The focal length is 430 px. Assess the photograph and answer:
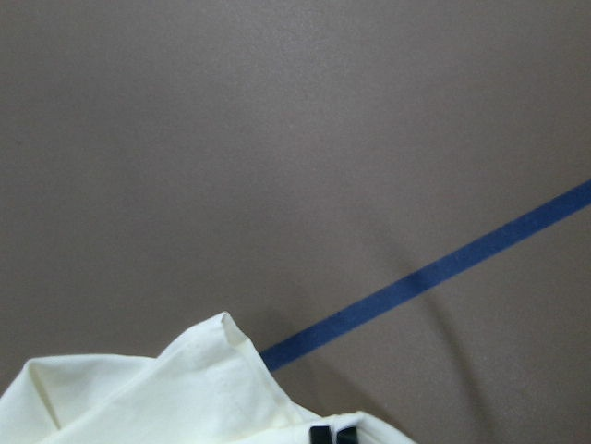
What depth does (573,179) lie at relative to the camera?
203 millimetres

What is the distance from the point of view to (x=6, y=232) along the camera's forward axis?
19.7 centimetres

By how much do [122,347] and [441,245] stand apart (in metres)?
0.154

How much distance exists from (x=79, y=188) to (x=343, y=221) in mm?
124

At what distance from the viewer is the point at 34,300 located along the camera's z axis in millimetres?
194

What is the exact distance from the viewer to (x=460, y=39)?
20.7 cm

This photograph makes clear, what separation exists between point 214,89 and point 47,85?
0.079 meters

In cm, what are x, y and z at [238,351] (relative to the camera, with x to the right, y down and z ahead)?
(-2.5, 5.7, 18.6)

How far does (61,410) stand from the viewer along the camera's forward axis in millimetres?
188

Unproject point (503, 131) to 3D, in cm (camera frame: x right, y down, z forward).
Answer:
(9.9, -4.2, 20.4)

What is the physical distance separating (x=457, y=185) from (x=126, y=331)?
16.7 centimetres

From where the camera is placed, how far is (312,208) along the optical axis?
0.656 feet

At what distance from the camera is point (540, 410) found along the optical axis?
194mm

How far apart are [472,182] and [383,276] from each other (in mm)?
61

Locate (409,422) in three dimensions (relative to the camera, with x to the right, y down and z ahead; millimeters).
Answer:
(51, 91, 192)

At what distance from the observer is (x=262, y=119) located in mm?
203

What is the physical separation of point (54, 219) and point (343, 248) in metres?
0.135

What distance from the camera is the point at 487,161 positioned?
0.665 feet
